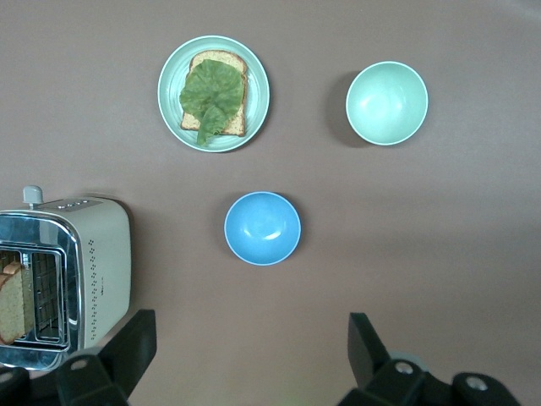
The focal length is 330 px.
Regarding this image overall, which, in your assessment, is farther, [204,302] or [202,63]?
[204,302]

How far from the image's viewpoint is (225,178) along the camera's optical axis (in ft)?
2.059

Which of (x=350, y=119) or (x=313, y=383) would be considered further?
(x=313, y=383)

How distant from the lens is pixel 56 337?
1.647 ft

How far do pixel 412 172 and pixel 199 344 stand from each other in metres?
0.550

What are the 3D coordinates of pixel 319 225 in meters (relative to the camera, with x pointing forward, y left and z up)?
(0.635, -0.090, -0.036)

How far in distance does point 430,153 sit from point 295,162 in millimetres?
251

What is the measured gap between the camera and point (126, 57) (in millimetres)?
597

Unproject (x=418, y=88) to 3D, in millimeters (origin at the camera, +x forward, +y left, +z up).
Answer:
(542, -242, 197)

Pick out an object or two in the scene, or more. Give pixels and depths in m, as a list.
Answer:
- blue bowl (262, 227): 0.627 m

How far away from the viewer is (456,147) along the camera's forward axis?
0.601 meters

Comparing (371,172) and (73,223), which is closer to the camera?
(73,223)

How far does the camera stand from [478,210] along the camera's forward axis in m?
0.616

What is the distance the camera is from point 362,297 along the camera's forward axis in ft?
2.138

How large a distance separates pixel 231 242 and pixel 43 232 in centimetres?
28.7

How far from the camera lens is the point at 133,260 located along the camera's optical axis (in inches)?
25.95

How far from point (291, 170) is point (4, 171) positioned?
0.562m

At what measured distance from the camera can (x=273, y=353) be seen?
678mm
